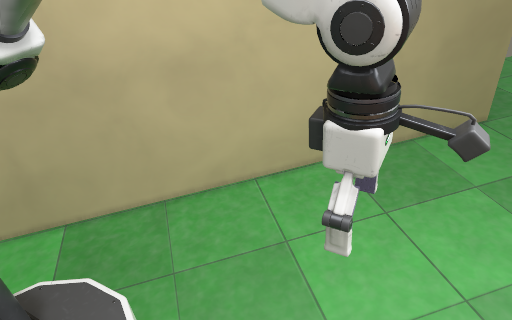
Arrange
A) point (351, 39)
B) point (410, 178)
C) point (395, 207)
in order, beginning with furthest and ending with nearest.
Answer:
point (410, 178) > point (395, 207) > point (351, 39)

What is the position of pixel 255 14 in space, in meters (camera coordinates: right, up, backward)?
(-0.002, 0.567, -1.405)

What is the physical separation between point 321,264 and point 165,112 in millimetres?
870

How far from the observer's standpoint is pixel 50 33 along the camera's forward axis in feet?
4.082

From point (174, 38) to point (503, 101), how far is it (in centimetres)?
205.2

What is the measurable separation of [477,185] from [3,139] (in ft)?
6.508

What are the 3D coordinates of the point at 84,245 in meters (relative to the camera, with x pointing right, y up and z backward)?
(-0.726, -0.362, -1.527)

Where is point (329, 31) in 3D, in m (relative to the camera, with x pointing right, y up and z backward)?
(0.056, 0.098, -0.274)

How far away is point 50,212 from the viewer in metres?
1.596

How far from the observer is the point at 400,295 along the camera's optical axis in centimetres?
119.7

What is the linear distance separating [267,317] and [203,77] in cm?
93.7

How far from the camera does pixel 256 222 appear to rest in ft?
5.080

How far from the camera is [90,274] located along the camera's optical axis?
1392 millimetres

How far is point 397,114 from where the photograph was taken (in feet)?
1.035

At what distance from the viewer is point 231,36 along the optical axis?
142.3cm

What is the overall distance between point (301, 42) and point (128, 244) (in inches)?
43.92

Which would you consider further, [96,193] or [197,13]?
[96,193]

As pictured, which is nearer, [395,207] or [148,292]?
[148,292]

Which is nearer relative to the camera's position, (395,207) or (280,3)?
(280,3)

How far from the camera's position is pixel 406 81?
1.774 m

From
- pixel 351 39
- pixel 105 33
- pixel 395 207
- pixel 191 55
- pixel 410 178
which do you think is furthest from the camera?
pixel 410 178

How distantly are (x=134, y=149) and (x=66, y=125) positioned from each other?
275 millimetres

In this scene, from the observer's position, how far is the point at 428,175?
5.602 ft
